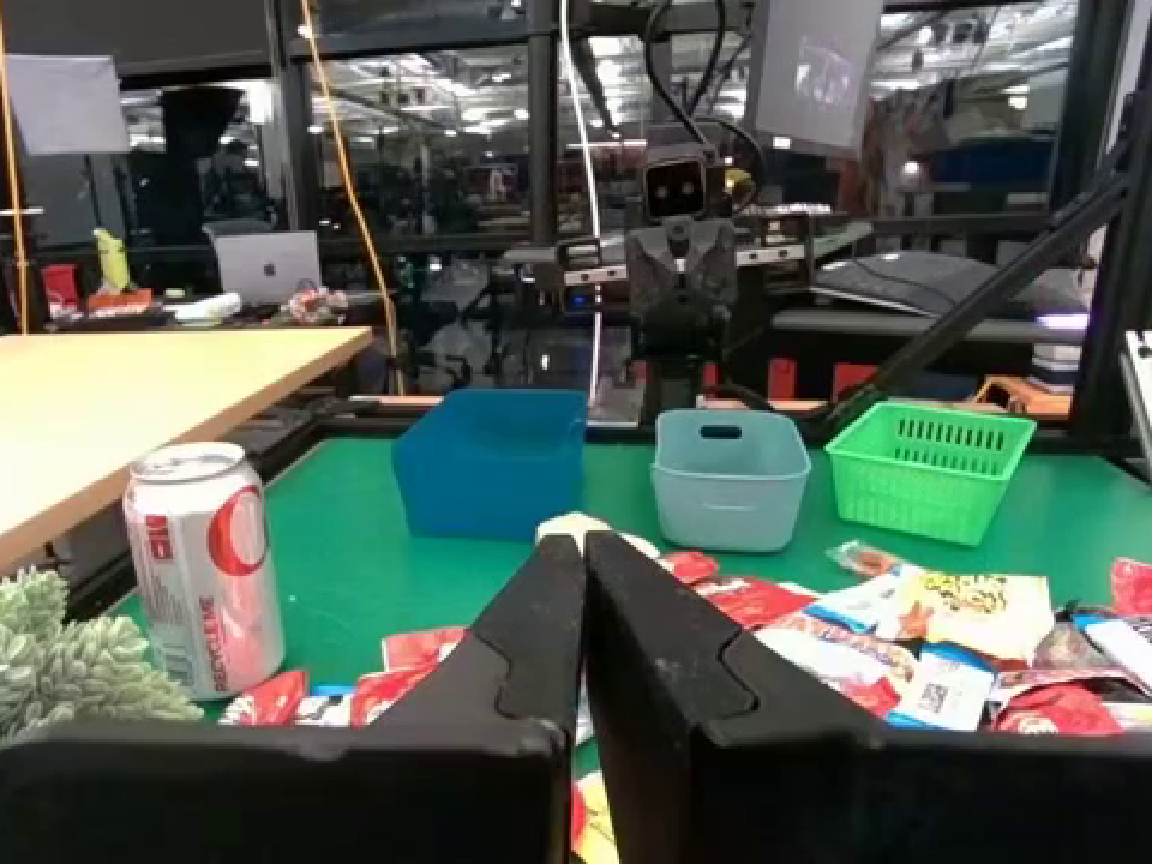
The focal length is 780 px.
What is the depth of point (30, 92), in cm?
308.5
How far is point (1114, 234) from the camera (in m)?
0.628
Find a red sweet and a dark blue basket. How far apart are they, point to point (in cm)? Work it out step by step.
Red sweet: at (1057, 709), depth: about 32.6 cm
Dark blue basket: at (502, 459), depth: about 56.1 cm
Difference in the image plane: about 24.9 cm
Depth difference = 56.1 - 32.6 = 23.5 cm
Total distance = sqrt(difference in the image plane^2 + depth difference^2) = sqrt(24.9^2 + 23.5^2) = 34.2 cm
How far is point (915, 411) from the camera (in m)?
0.637
